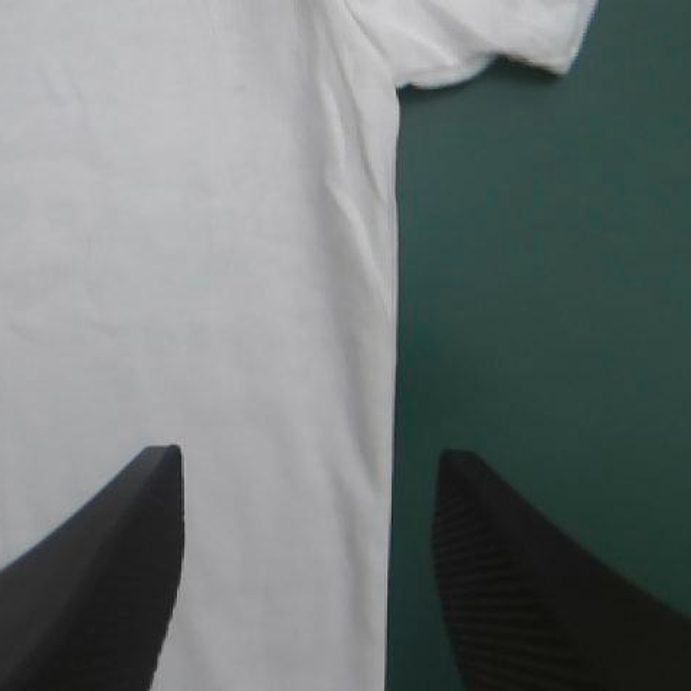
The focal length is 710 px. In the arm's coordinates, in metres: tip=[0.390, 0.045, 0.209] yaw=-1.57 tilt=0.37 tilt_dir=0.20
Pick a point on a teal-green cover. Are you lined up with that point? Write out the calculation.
Teal-green cover: at (590, 362)
Spot straight below the gripper: (330, 403)
Error right in the picture ≈ 0.088 m
Error up in the picture ≈ 0.017 m
Picture right, in the arm's axes = (cos(yaw), sin(yaw)) = (cos(-1.57), sin(-1.57)) = (0.001, -1.000)
Picture up, in the arm's axes = (-sin(yaw), cos(yaw)) = (1.000, 0.001)
Move = error right × picture right + error up × picture up = 0.088 × (0.001, -1.000) + 0.017 × (1.000, 0.001) = (0.017, -0.088) m
Target = tip + move = (0.390, 0.045) + (0.017, -0.088) = (0.407, -0.043) m
Length of the move = √(0.017² + (-0.088)²) = 0.090 m
Lined up (within 0.02 m)? 0.090 ≥ 0.02, so no
